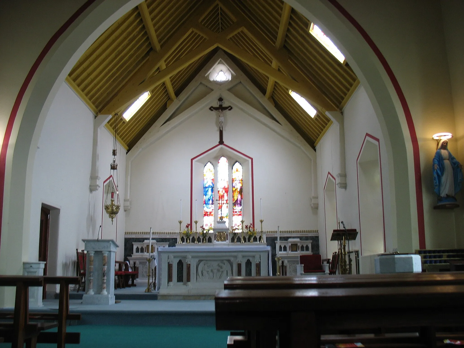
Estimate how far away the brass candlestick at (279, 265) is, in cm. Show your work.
Edges: (278, 255), (279, 275)
Actual size ≈ 33.5 cm
Size in the image = √((279 - 278)² + (275 - 255)²) = 20 px
Focal length ≈ 460 px
Distance from the camera = focal length · actual size / size in the image = 460 · 33.5 / 20 = 770.5 cm
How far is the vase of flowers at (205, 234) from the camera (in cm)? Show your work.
Edges: (202, 225), (202, 242)
Actual size ≈ 37.7 cm
Size in the image = 242 - 225 = 17 px
Distance from the camera = focal length · actual size / size in the image = 460 · 37.7 / 17 = 1020.1 cm
